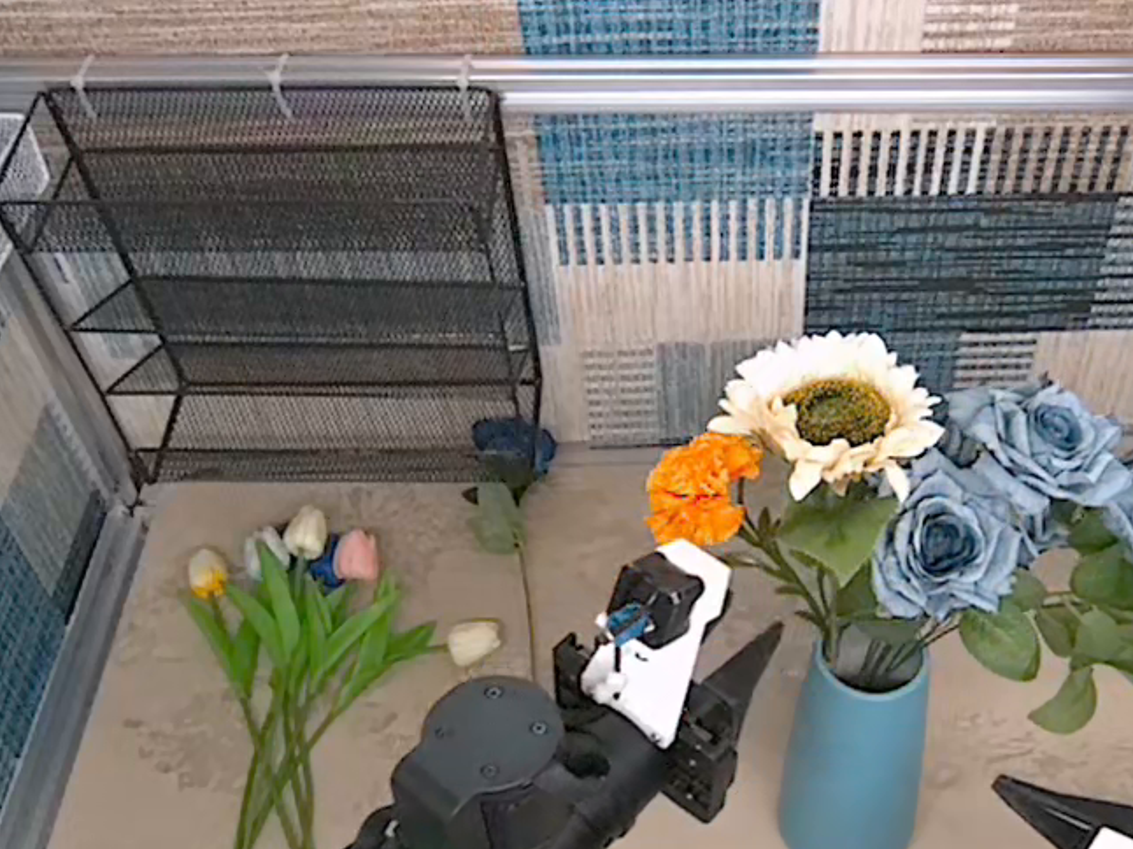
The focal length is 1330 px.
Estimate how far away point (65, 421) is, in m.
1.177
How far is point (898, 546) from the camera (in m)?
0.686
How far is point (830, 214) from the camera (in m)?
1.100
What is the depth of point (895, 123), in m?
1.038
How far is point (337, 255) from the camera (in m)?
1.114
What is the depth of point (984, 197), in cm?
109.0
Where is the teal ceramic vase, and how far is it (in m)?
(855, 765), 0.843 m
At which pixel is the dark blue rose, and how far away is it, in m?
(520, 441), 1.174 m
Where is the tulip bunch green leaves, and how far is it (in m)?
(316, 618), 1.073 m
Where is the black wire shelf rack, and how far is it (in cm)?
(263, 283), 113.0 cm
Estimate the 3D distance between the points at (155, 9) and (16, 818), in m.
0.617
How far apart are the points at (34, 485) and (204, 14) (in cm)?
43.0
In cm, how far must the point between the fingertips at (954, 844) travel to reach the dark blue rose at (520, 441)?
59.3
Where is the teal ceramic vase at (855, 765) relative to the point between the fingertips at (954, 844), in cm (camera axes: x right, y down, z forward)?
-4.5, -3.1, 9.9
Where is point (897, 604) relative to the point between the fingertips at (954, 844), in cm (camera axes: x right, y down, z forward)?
-3.9, -13.5, -5.2
